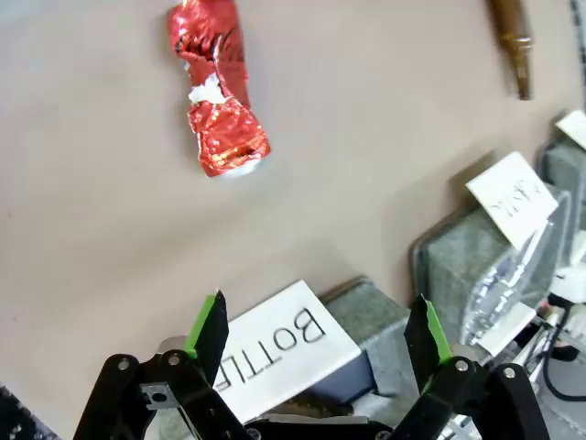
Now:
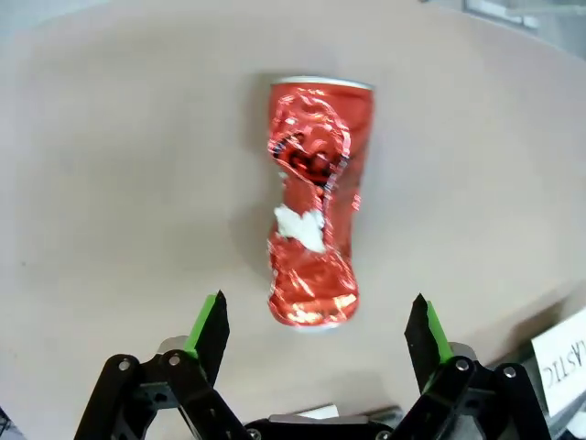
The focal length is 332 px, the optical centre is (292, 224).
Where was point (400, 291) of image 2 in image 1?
[317, 153]
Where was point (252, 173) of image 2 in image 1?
[169, 82]
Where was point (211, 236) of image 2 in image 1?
[151, 136]
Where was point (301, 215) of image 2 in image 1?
[204, 84]
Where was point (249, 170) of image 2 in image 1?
[167, 79]
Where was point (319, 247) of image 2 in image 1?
[221, 100]
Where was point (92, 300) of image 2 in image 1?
[71, 222]
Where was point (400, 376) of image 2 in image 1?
[352, 240]
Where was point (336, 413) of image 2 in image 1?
[308, 290]
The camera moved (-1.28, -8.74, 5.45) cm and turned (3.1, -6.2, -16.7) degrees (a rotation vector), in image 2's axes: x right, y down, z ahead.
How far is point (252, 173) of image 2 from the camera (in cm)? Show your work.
In image 1: (169, 82)
Lens distortion: too large to triangulate
Estimated depth ≈ 18.7 cm
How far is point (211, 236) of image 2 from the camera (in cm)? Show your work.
In image 1: (151, 136)
Lens distortion: too large to triangulate
Estimated depth ≈ 19.5 cm
